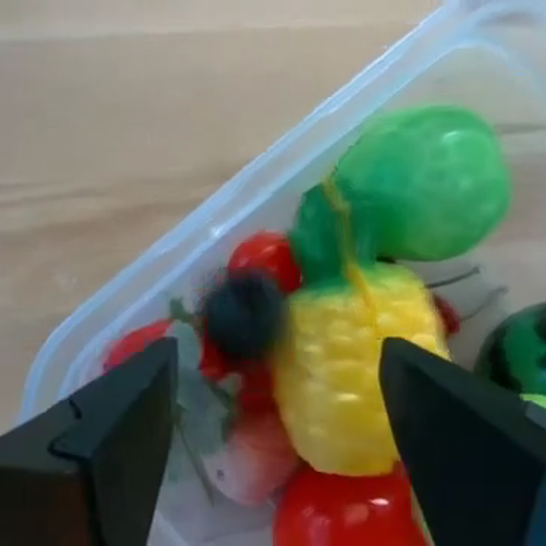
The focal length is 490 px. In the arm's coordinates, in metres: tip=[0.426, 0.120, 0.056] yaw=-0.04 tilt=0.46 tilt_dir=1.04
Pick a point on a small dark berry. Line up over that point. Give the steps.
Small dark berry: at (241, 310)
Where the gripper would land: (273, 356)
Gap right in the picture ≈ -0.007 m
Gap up in the picture ≈ 0.012 m
Picture right, in the arm's axes = (cos(yaw), sin(yaw)) = (cos(-0.04), sin(-0.04)) = (0.999, -0.040)
Picture up, in the arm's axes = (-sin(yaw), cos(yaw)) = (0.040, 0.999)
Move = gap right * picture right + gap up * picture up = -0.007 * (0.999, -0.040) + 0.012 * (0.040, 0.999) = (-0.007, 0.012) m
New position = tip + move = (0.426, 0.120) + (-0.007, 0.012) = (0.419, 0.132) m
Distance to move = sqrt((-0.007)^2 + 0.012^2) = 0.014 m
Lined up before the move (within 0.02 m)? 0.014 < 0.02, so yes
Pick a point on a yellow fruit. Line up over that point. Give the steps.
Yellow fruit: at (352, 364)
Where the gripper would land: (273, 356)
Gap right in the picture ≈ 0.018 m
Gap up in the picture ≈ -0.001 m
Picture right, in the arm's axes = (cos(yaw), sin(yaw)) = (cos(-0.04), sin(-0.04)) = (0.999, -0.040)
Picture up, in the arm's axes = (-sin(yaw), cos(yaw)) = (0.040, 0.999)
Move = gap right * picture right + gap up * picture up = 0.018 * (0.999, -0.040) + (-0.001) * (0.040, 0.999) = (0.018, -0.002) m
New position = tip + move = (0.426, 0.120) + (0.018, -0.002) = (0.444, 0.118) m
Distance to move = sqrt(0.018^2 + (-0.002)^2) = 0.018 m
Lined up before the move (within 0.02 m)? 0.018 < 0.02, so yes
